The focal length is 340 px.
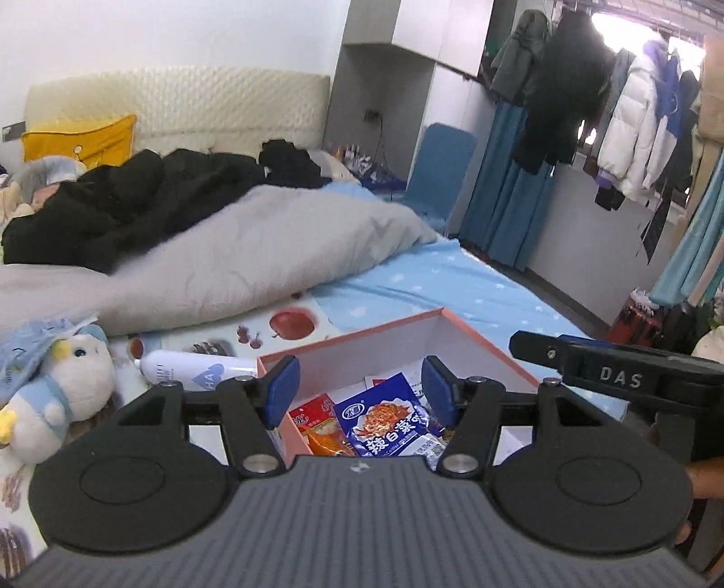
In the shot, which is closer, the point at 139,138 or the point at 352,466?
the point at 352,466

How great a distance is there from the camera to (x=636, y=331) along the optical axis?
1.293m

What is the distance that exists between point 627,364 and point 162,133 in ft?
6.378

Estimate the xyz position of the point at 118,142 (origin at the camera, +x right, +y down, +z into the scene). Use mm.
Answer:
(-1173, -682, 1215)

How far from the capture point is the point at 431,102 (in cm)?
178.8

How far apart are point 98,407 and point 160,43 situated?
182.6 cm

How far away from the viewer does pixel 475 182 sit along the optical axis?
2.462 m

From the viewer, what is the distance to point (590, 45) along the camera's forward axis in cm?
95.0

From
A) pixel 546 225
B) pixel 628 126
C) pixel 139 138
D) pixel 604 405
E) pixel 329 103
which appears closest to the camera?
pixel 604 405

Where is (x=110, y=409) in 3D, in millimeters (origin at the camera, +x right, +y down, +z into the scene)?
(-378, 189, 378)

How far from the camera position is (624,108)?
2.763ft

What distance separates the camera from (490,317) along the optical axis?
0.788m

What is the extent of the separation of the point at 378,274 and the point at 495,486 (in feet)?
2.694

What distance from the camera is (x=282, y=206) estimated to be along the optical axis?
0.878 meters

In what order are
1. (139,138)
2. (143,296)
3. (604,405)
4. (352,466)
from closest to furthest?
1. (352,466)
2. (143,296)
3. (604,405)
4. (139,138)

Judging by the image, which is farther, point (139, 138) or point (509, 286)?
point (139, 138)

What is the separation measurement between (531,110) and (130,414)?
1571mm

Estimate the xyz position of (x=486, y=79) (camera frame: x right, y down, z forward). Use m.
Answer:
(0.846, -1.382, 1.876)

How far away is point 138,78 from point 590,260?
2.980 meters

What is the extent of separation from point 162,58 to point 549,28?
76.16 inches

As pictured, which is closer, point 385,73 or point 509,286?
point 509,286

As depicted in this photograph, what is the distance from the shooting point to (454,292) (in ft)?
2.836

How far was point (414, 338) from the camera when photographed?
576mm
